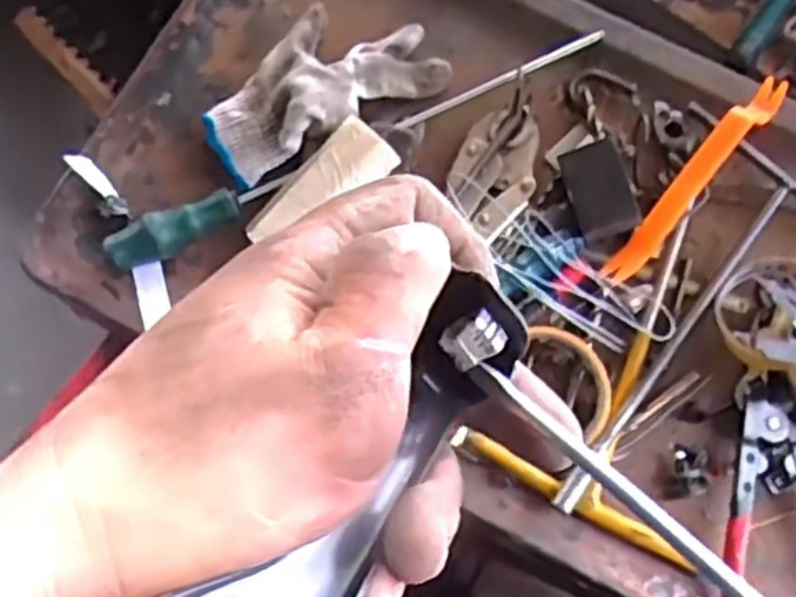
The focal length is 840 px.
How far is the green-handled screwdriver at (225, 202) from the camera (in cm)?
61.5
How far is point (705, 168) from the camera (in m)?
0.60
